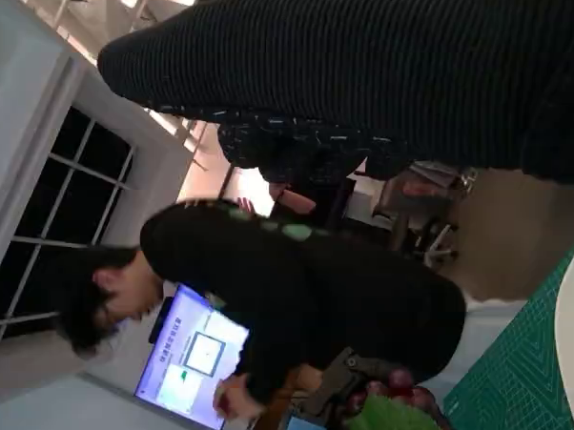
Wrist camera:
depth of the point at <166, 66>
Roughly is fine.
79 mm
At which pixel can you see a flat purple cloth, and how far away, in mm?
can't see any flat purple cloth
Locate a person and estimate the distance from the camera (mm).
<296, 287>, 664 mm
